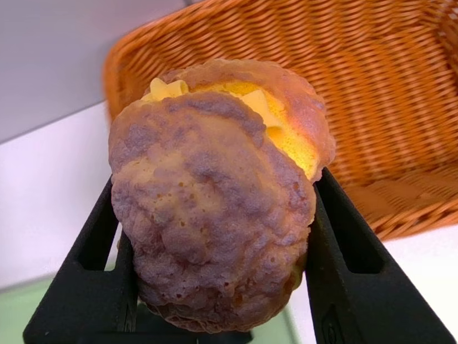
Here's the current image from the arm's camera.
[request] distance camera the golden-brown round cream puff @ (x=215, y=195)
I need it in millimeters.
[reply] I'd say 82 millimeters.
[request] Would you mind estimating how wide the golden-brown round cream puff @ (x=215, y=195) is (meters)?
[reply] Probably around 0.051 meters.
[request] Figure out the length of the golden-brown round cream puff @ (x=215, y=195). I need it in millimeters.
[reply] 78 millimeters, roughly.
